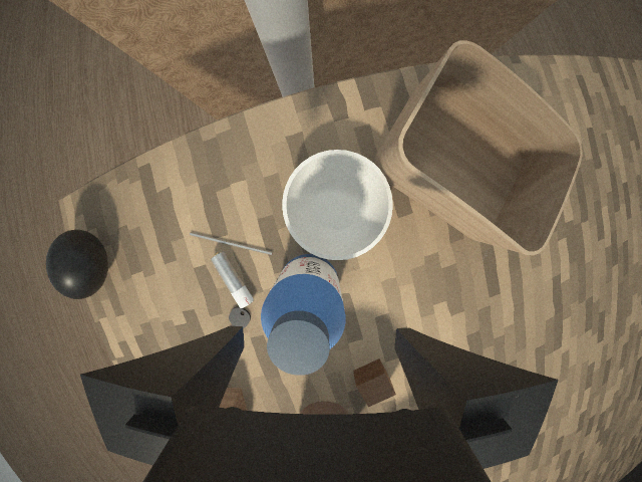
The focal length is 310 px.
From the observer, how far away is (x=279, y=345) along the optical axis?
0.138 metres

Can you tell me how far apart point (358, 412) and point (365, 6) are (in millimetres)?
779

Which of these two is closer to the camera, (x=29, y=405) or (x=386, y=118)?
(x=386, y=118)

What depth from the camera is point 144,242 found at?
25.7 centimetres

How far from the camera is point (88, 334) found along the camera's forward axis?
1.251m

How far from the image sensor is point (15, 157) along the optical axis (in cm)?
112.9

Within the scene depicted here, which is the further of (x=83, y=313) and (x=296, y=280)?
(x=83, y=313)

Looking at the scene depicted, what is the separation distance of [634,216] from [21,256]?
241.7cm

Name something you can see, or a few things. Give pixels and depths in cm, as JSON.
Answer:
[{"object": "battery", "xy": [232, 279], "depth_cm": 24.6}, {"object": "bowl", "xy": [337, 205], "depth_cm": 24.8}, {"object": "bottle", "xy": [303, 315], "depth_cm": 14.3}, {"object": "cube", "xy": [373, 383], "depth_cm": 24.3}, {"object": "ball", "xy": [76, 264], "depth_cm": 20.3}, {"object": "bin", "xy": [483, 152], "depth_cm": 24.1}]

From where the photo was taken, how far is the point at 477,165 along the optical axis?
243mm

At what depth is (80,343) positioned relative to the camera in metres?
1.261

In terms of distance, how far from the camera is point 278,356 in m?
0.139

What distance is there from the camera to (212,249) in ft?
0.843

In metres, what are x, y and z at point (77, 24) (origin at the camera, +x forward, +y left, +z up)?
(1.034, 1.401, 1.245)

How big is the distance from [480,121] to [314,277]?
0.682 feet

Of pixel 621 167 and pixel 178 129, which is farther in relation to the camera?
pixel 178 129

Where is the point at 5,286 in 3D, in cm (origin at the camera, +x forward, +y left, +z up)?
(123.2, 210.1, -30.4)

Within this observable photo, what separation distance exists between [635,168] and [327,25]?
2.298 ft
